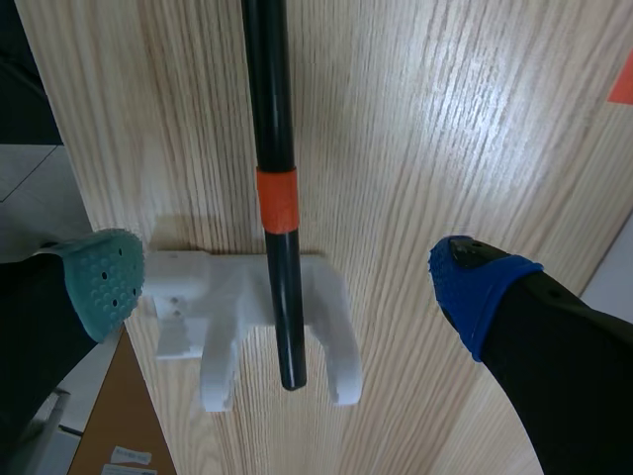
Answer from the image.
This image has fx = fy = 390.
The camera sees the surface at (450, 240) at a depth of 0.104 m.
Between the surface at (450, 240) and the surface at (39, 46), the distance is 0.134 m.
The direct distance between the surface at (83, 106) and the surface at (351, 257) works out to 0.117 m.
